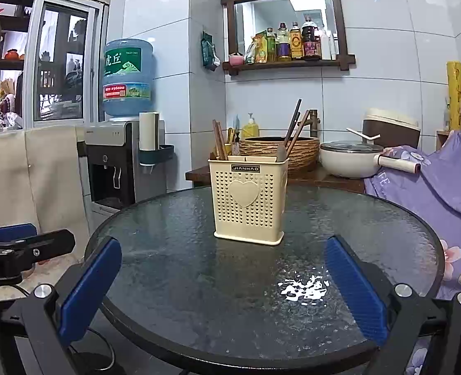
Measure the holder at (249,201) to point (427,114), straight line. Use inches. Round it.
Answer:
around 50 in
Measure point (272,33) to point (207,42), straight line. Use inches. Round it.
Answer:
around 15 in
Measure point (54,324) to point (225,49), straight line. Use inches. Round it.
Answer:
around 65 in
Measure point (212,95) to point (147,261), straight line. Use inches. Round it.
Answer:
around 46 in
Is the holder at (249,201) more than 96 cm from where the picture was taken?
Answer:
no
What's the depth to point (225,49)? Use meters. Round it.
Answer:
around 1.43 m
